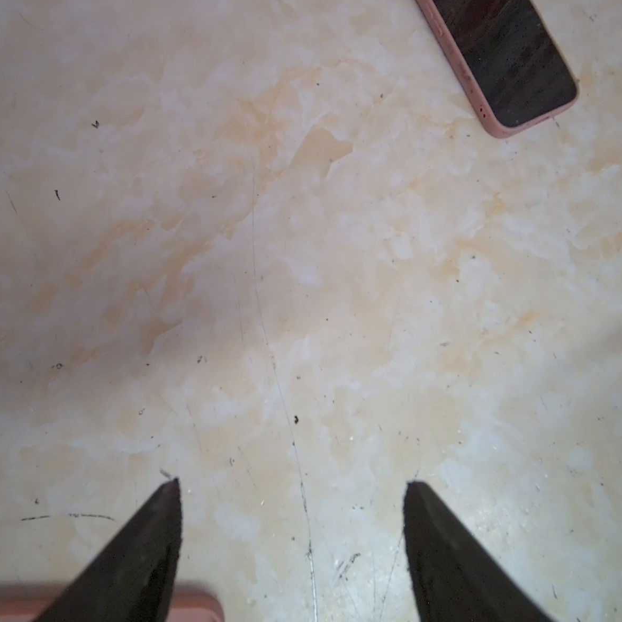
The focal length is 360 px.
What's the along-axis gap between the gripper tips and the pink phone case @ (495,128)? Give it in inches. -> 8.0 in
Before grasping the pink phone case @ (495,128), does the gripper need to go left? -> nope
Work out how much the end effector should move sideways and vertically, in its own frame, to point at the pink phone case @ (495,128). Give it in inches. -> 5.5 in right / 3.0 in up
